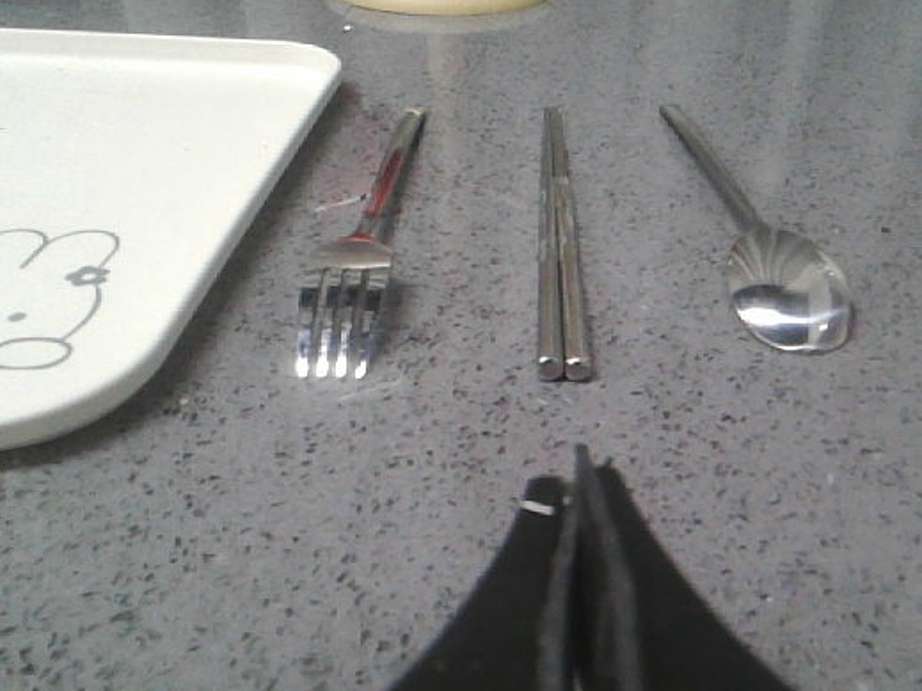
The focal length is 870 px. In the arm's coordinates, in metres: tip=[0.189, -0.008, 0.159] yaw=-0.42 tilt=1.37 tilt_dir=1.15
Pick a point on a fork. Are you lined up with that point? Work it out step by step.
Fork: pixel (359, 260)
Spot straight below the gripper: below the picture
Offset right in the picture ≈ -0.063 m
Offset up in the picture ≈ 0.135 m
Picture right, in the arm's axes = (cos(yaw), sin(yaw)) = (cos(-0.42), sin(-0.42)) = (0.913, -0.408)
Picture up, in the arm's axes = (-sin(yaw), cos(yaw)) = (0.408, 0.913)
Move = offset right × picture right + offset up × picture up = -0.063 × (0.913, -0.408) + 0.135 × (0.408, 0.913) = (-0.002, 0.149) m
Goal = tip + move = (0.189, -0.008) + (-0.002, 0.149) = (0.187, 0.141) m
Distance to move = √((-0.002)² + 0.149²) = 0.149 m
Lined up (within 0.02 m)? 0.149 ≥ 0.02, so no
